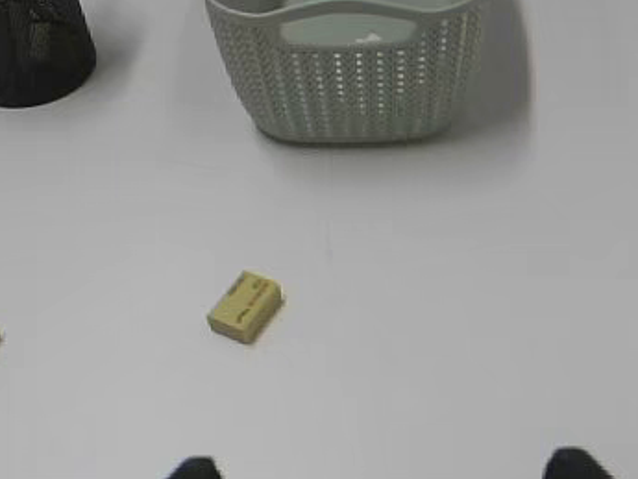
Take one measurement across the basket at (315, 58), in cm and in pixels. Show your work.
True size ≈ 13.0 cm
Edges: (215, 33), (481, 33)
Size in pixels = 481 - 215 = 266 px
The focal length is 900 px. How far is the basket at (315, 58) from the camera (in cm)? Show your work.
Distance from the camera = focal length × true size / size in pixels = 900 × 13.0 / 266 = 44.0 cm
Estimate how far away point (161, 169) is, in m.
0.49
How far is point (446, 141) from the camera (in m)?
0.49
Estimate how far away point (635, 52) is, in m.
0.53
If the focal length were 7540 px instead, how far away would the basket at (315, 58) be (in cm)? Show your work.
Distance from the camera = focal length × true size / size in pixels = 7540 × 13.0 / 266 = 368.5 cm
